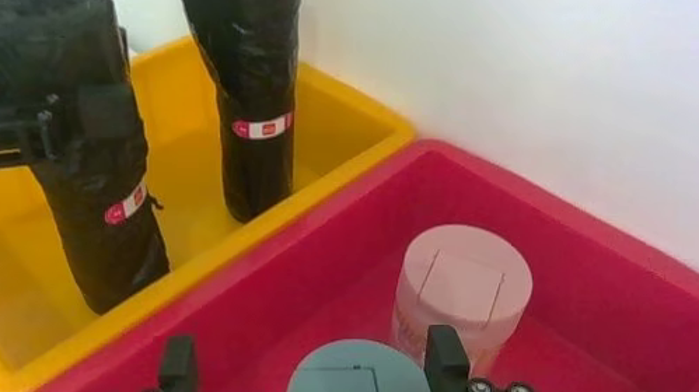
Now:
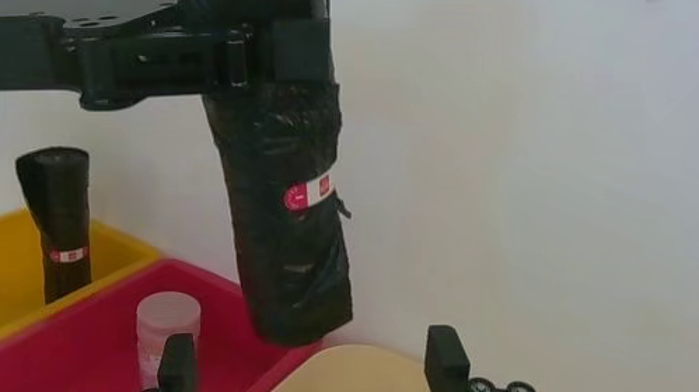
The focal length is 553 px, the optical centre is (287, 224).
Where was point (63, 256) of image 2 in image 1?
[254, 130]
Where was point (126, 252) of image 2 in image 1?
[351, 120]
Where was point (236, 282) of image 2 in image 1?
[565, 196]
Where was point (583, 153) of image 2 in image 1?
out of view
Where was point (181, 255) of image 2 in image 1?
[452, 133]
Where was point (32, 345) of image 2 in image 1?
[211, 315]
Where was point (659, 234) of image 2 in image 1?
out of view
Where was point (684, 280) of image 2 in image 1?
out of view
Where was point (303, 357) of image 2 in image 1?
out of view
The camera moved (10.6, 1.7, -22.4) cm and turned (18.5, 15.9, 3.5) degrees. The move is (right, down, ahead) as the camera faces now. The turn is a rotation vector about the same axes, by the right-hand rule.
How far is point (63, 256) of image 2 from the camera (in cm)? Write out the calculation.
Same point in image 1: (254, 130)
Lens distortion: small
Without the rotation = (254, 130) rotated by (-18.5, -15.9, -3.5) degrees = (92, 318)
Disparity in y = 318 - 256 = 62 px
Pixels from centre = 318 - 224 = 94 px
Depth = (focal length × move down - pixels from centre × move ahead) / disparity = (553 × 1.7 - 94 × (-22.4)) / 62 = (940.1 - (-2105.6)) / 62 = 3045.7 / 62 = 49.1 cm
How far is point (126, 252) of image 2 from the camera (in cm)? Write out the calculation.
Same point in image 1: (351, 120)
Lens distortion: small
Without the rotation = (351, 120) rotated by (-18.5, -15.9, -3.5) degrees = (194, 302)
Disparity in x = 194 - 126 = 68 px
Pixels from centre = 194 - 287 = -93 px
Depth = (focal length × move right - pixels from centre × move ahead) / disparity = (553 × 10.6 - (-93) × (-22.4)) / 68 = (5861.8 - 2083.2) / 68 = 3778.6 / 68 = 55.6 cm
